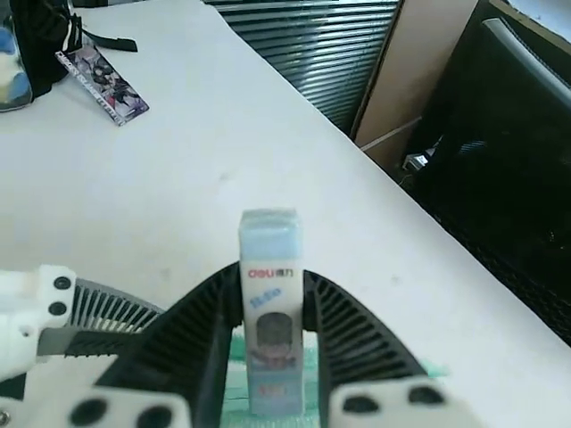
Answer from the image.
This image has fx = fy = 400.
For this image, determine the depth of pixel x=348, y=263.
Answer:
About 42.8 centimeters.
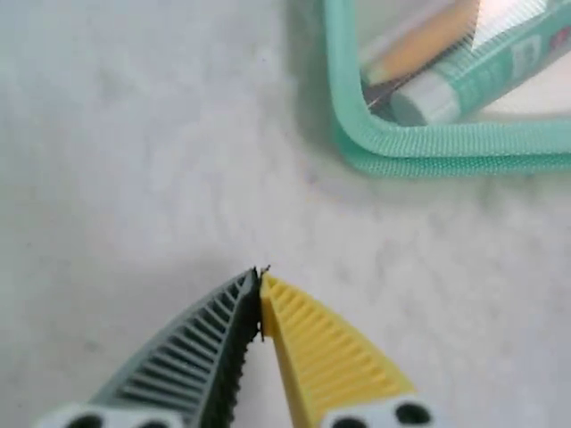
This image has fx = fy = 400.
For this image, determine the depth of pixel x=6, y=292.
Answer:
About 18.3 centimeters.
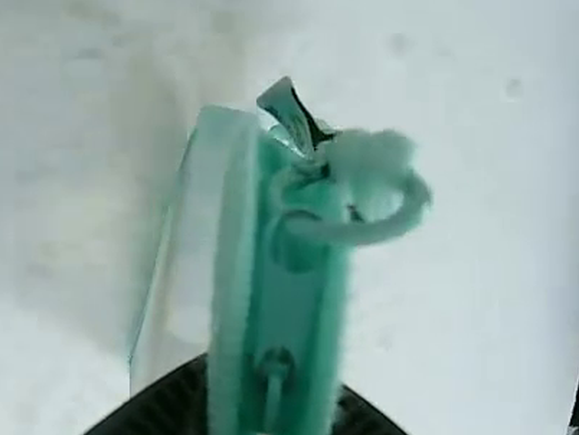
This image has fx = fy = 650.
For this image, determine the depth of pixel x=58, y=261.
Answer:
About 27.8 centimeters.
